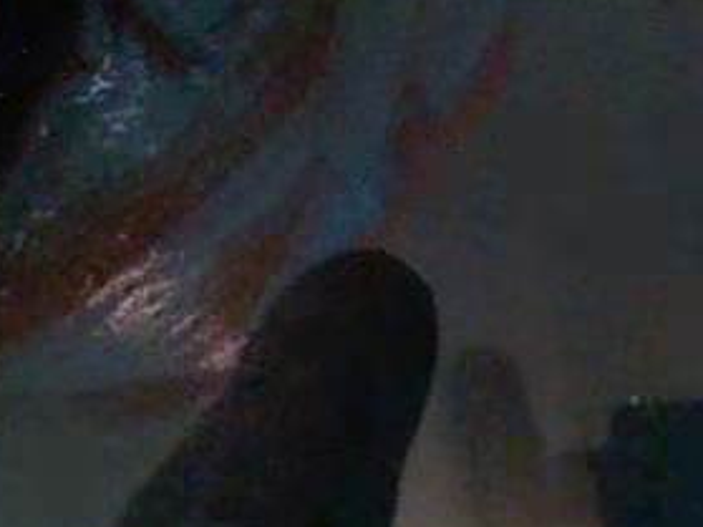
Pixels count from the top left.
The z-distance from the camera to the surface at <258, 99> is 187 mm.
The picture puts the surface at <303, 513> at a depth of 65 mm.
As the crow flies, the surface at <583, 122> to the surface at <643, 276> is 26 mm.
Relative to the camera, the surface at <583, 122> sits at a depth of 155 mm.
